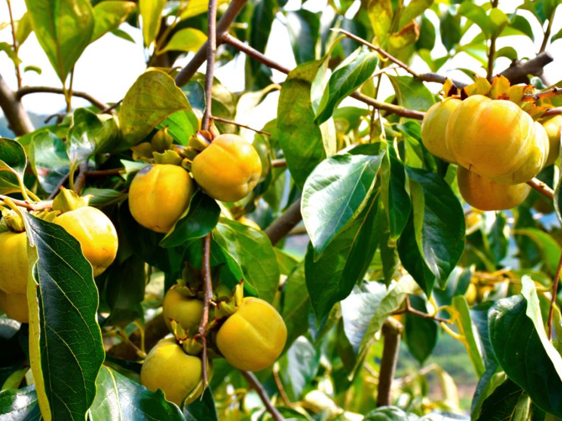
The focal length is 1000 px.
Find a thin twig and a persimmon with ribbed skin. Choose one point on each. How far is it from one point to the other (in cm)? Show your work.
Thin twig: pixel (555, 288), depth ~ 88.9 cm
Persimmon with ribbed skin: pixel (490, 136), depth ~ 79.5 cm
Offset across the image ~ 15.0 cm
Depth offset = 88.9 - 79.5 = 9.4 cm
Straight-line distance = sqrt(offset across the image**2 + depth offset**2) = sqrt(15.0**2 + 9.4**2) = 17.7 cm
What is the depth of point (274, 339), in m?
0.87
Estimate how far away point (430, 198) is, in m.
0.91
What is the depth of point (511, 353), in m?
0.85
